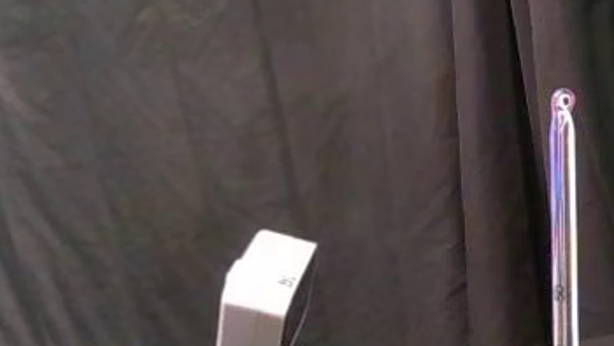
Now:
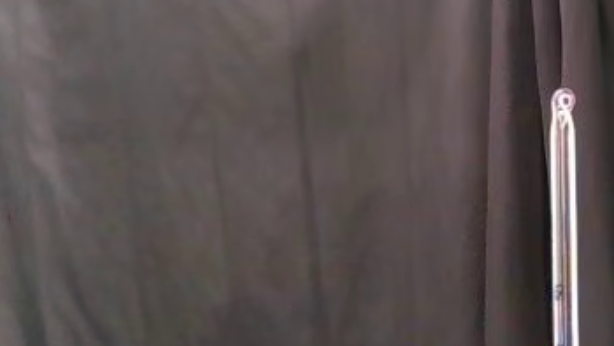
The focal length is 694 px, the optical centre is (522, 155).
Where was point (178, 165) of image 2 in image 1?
[130, 61]
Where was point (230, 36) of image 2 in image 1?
out of view
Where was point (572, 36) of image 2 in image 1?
out of view
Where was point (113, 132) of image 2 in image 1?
[56, 31]
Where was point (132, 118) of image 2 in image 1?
[75, 15]
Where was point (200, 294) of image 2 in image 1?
[170, 191]
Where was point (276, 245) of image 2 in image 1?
[242, 134]
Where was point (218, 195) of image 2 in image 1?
[176, 88]
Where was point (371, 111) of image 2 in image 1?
out of view
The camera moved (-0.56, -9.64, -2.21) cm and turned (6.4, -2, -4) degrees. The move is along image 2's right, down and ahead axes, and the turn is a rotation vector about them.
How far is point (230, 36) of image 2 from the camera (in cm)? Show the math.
Match in image 1: out of view, so can't triangulate
Depth by eye: about 125.0 cm
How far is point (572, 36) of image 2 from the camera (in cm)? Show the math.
Match in image 1: out of view, so can't triangulate
Depth by eye: about 95.6 cm
